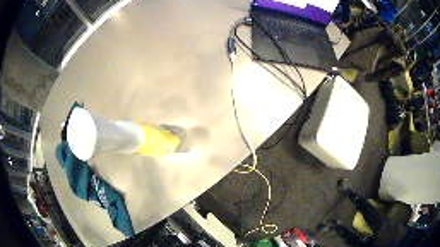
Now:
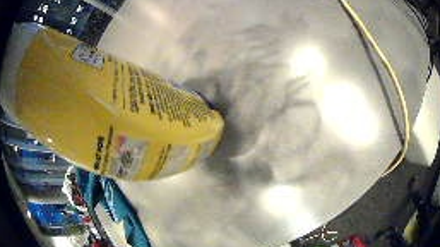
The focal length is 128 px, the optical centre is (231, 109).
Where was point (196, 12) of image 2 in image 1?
[163, 83]
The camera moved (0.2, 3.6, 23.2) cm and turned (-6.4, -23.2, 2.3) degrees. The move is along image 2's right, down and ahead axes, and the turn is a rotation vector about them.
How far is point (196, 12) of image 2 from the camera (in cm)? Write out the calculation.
In image 1: (163, 83)
Lens distortion: too large to triangulate
Depth ~ 17.2 cm
